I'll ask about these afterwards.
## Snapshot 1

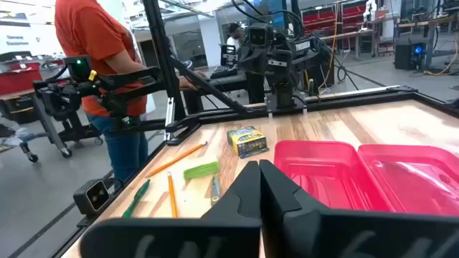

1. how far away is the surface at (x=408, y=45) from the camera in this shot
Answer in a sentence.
It's about 3.67 m away.
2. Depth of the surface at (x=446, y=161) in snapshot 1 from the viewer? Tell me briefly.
Close to 0.36 m.
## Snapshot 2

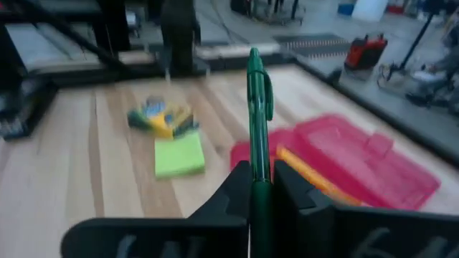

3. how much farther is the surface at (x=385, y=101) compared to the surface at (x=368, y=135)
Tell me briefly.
Roughly 2.06 m.
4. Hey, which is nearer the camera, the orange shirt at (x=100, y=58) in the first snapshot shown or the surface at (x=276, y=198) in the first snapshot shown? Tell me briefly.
Closer: the surface at (x=276, y=198) in the first snapshot shown
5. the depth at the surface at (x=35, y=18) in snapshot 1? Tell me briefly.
Estimated at 3.22 m.
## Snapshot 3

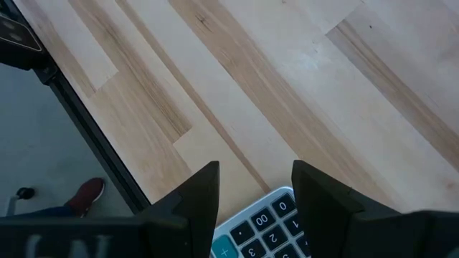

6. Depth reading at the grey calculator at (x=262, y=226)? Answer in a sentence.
I'd estimate 0.19 m.
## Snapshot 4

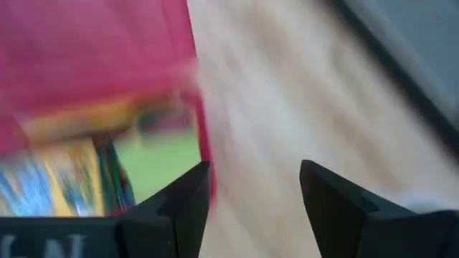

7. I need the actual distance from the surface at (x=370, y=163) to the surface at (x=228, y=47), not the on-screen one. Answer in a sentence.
That's roughly 0.24 m.
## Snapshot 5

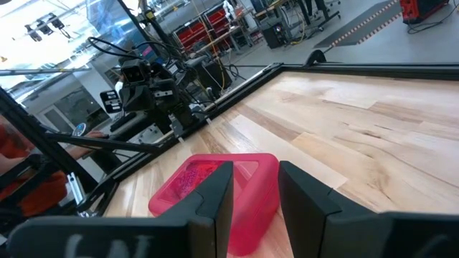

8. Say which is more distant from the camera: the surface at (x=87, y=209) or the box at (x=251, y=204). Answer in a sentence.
The surface at (x=87, y=209) is more distant.
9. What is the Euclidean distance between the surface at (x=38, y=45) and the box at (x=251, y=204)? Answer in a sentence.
My estimate is 5.03 m.
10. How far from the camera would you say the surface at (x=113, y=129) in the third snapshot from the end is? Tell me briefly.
Looks like 0.24 m.
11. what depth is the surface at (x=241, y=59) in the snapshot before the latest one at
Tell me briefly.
Roughly 0.33 m.
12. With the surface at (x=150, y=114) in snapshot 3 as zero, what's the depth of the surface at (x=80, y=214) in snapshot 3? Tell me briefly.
0.86 m behind.
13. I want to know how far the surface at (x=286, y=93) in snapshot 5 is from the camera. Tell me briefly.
Roughly 0.60 m.
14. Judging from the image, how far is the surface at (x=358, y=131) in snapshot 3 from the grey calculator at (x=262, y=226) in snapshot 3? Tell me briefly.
Roughly 0.12 m in a straight line.
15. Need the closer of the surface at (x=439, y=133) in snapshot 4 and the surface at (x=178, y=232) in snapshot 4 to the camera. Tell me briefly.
The surface at (x=178, y=232) in snapshot 4, I think.
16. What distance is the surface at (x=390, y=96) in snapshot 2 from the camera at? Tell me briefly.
Close to 2.63 m.
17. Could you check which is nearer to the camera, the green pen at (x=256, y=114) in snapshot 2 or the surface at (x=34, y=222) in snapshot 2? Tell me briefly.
Closer: the green pen at (x=256, y=114) in snapshot 2
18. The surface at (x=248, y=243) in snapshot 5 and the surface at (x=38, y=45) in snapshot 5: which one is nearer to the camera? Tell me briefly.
The surface at (x=248, y=243) in snapshot 5, it seems.
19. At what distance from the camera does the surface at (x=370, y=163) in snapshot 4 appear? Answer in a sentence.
That's 0.29 m.
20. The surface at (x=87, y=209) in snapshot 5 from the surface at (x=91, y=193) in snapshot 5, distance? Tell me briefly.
About 0.04 m, straight-line.
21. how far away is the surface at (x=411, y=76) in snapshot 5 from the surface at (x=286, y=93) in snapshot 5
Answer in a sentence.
They're about 0.27 m apart.
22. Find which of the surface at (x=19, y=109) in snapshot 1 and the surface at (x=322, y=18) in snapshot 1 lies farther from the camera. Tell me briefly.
the surface at (x=322, y=18) in snapshot 1
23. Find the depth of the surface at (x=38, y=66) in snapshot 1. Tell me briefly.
3.00 m, roughly.
